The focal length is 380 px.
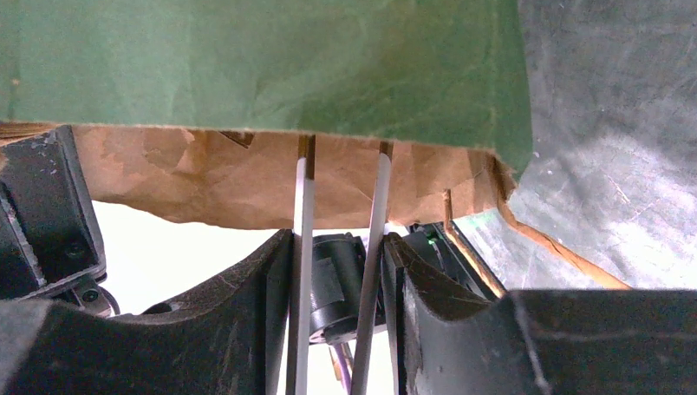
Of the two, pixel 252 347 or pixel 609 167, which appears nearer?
pixel 252 347

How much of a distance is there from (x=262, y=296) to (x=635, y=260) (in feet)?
0.462

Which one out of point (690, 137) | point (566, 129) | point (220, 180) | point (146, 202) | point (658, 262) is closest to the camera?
point (690, 137)

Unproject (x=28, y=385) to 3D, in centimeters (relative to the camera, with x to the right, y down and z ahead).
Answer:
(-2.7, 1.6, 3.2)

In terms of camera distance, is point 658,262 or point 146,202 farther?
point 146,202

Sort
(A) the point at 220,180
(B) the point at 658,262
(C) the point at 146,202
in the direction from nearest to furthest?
(B) the point at 658,262, (C) the point at 146,202, (A) the point at 220,180

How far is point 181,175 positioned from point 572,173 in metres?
0.200

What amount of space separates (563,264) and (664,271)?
5.8cm

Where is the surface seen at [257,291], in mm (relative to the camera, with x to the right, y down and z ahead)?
(-22, 23, 91)

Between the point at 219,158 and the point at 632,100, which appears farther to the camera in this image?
the point at 219,158

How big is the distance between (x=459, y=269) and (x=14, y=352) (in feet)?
1.008

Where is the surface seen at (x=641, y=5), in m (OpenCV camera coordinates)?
(0.088, -0.058, 0.110)

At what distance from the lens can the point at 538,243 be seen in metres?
0.202

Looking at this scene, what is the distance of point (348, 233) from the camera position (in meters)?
0.335

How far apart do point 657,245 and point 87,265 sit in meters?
0.229

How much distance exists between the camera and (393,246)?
4.72 inches

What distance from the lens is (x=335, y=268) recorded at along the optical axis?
0.305m

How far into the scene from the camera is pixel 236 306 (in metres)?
0.077

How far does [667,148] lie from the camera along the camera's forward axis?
0.380ft

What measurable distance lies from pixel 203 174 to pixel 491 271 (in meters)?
0.213

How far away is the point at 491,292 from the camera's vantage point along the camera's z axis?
0.278 m

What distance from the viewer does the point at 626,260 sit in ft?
0.483

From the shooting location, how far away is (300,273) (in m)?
0.131
